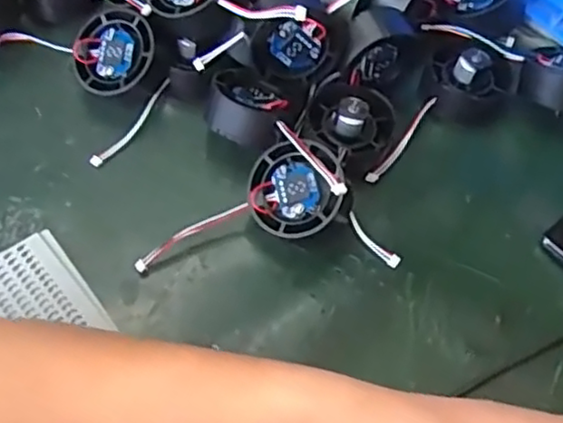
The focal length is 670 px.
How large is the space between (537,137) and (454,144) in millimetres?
53

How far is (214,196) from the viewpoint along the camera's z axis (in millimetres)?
394

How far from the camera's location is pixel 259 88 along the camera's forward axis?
1.301 ft

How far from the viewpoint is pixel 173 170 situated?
15.83 inches

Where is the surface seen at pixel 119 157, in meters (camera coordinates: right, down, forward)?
(-0.097, -0.032, 0.400)

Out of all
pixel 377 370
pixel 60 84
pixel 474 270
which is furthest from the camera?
pixel 60 84

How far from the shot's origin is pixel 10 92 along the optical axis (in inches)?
16.15

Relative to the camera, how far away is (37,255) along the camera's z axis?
1.179ft

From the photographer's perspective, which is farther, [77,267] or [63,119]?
[63,119]

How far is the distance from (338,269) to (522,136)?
15.5 cm

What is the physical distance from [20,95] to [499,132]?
0.976 ft

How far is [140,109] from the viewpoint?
1.323 ft

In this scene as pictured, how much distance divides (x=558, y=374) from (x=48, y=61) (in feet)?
1.137

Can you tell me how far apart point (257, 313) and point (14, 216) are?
147mm

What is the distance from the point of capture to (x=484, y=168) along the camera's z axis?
1.352ft

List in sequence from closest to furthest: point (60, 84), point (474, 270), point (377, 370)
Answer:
point (377, 370) < point (474, 270) < point (60, 84)

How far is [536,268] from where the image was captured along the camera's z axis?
37.8 centimetres

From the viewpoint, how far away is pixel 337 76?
0.408 m

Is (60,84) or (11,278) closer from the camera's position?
(11,278)

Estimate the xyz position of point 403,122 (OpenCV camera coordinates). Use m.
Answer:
(0.075, -0.054, 0.412)

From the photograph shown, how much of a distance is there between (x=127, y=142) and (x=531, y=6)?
0.287 metres

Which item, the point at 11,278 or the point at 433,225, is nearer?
the point at 11,278

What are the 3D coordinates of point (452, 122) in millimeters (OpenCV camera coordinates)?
(108, -57, 429)
